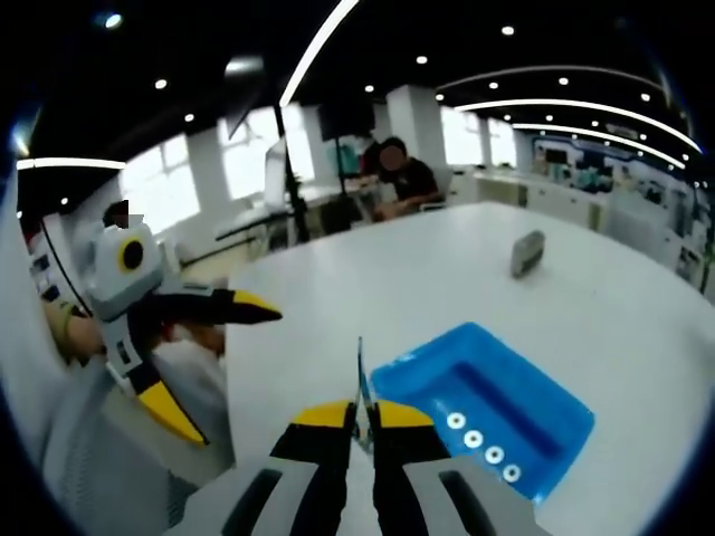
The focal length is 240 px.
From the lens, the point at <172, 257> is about 307.8 cm away.
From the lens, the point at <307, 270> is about 52.6 cm away.
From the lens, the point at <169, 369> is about 18.5 cm away.
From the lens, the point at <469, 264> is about 45.0 cm away.
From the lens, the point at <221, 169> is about 312.3 cm away.
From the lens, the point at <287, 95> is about 267.5 cm away.
